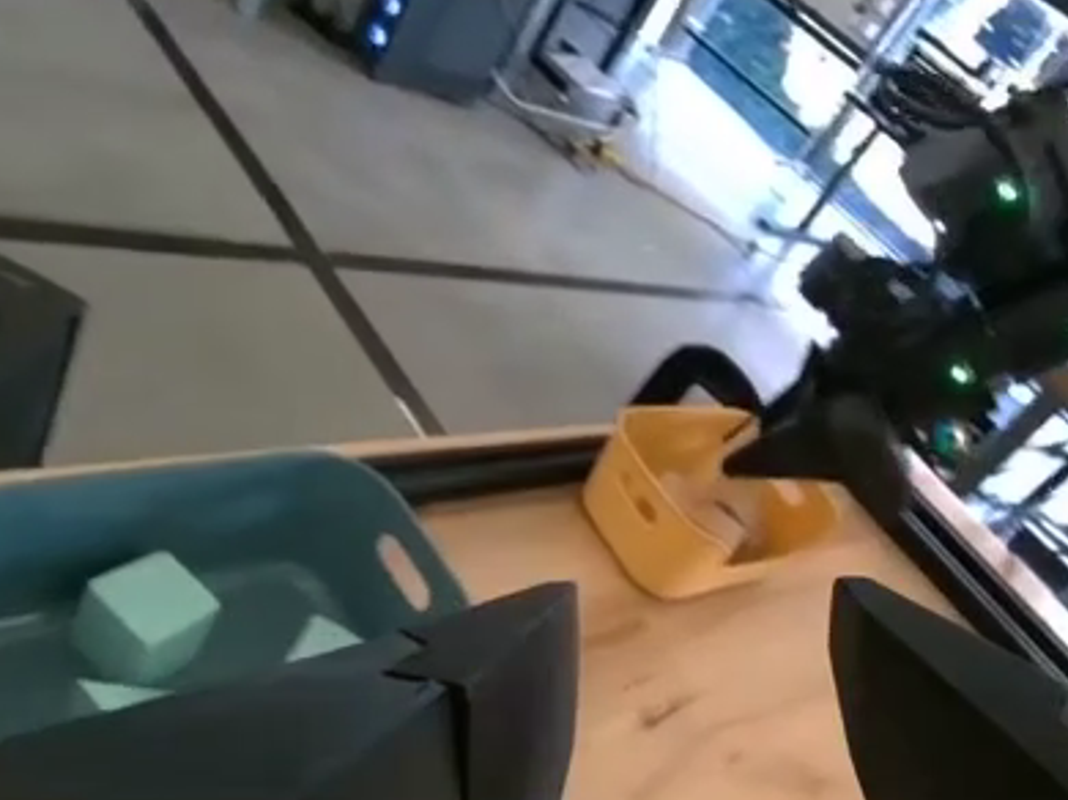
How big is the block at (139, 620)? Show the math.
True size ≈ 4.0 cm
Edges: (96, 577), (183, 664)
Apparent size = √((183 - 96)² + (664 - 577)²) = 123 px
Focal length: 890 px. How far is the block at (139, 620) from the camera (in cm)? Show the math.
Distance from the camera = focal length × true size / apparent size = 890 × 4.0 / 123 = 28.9 cm
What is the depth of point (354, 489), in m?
0.35
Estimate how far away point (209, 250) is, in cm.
193.9
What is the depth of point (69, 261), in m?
1.68
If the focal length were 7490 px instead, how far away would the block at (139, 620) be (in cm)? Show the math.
Distance from the camera = focal length × true size / apparent size = 7490 × 4.0 / 123 = 243.6 cm
